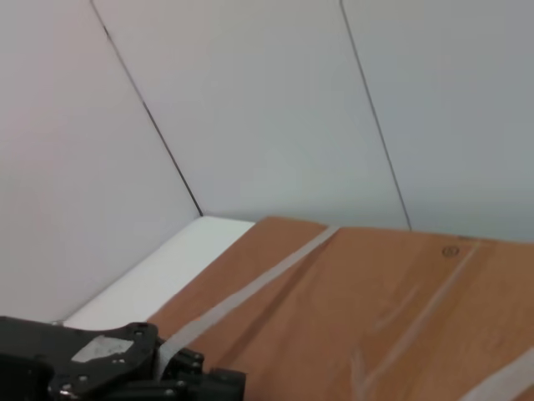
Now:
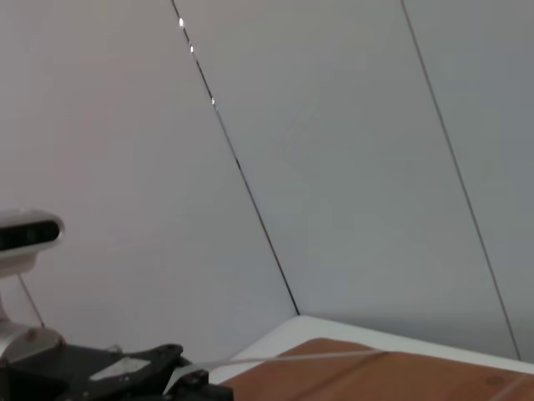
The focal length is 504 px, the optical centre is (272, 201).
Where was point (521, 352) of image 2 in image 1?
[416, 230]
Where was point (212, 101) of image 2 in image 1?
out of view
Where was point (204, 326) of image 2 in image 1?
[98, 238]
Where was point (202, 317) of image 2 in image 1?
[94, 228]
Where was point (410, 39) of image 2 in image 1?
out of view
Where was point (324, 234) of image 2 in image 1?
[219, 128]
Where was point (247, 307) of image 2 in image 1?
[145, 213]
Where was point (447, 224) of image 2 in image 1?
[342, 107]
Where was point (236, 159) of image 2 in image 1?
[111, 48]
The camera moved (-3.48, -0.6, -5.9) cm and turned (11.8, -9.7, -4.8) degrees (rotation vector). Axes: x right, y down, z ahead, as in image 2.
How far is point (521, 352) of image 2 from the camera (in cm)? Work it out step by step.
In image 1: (416, 230)
Lens distortion: small
Without the rotation = (416, 230) rotated by (-11.8, 9.7, 4.8) degrees = (514, 360)
Shift in y = 360 - 352 = 8 px, too small to triangulate
Estimated depth ≈ 65.6 cm
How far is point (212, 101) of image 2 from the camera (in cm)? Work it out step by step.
In image 1: out of view, so can't triangulate
Estimated depth ≈ 96.4 cm
